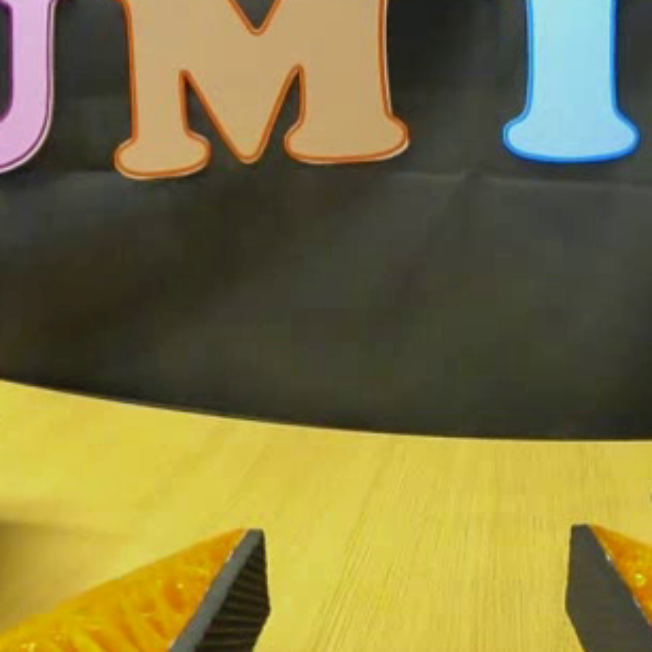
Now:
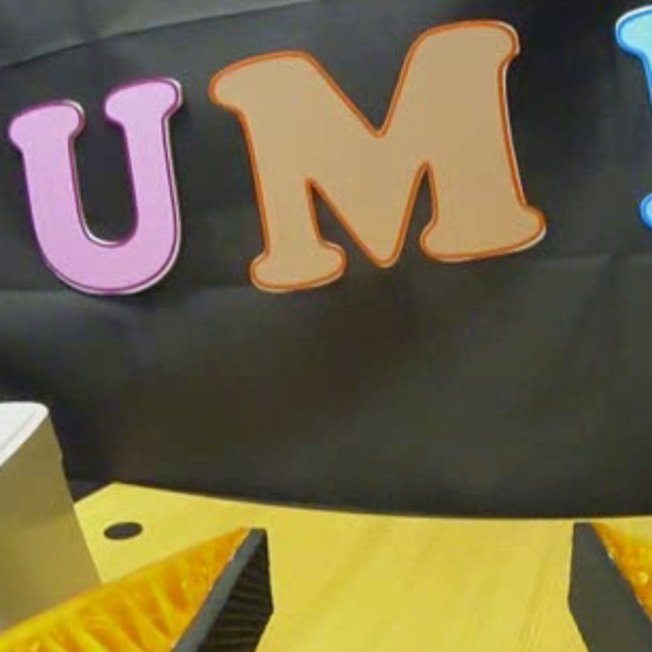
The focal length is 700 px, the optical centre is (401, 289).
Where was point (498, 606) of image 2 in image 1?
[328, 522]
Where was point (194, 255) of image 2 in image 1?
[62, 139]
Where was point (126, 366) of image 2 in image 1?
out of view
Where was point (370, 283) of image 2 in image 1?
[231, 178]
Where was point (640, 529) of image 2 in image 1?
[466, 446]
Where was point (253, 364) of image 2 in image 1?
[108, 253]
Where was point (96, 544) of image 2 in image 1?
out of view
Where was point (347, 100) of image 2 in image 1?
out of view
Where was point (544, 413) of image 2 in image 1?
[382, 323]
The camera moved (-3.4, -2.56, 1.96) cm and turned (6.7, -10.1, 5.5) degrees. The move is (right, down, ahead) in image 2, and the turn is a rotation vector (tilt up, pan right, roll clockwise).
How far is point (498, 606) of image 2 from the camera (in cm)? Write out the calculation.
Same point in image 1: (328, 522)
Lens distortion: too large to triangulate
Depth ≈ 57.7 cm
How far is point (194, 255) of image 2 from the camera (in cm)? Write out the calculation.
Same point in image 1: (62, 139)
Lens distortion: too large to triangulate
Depth ≈ 84.7 cm
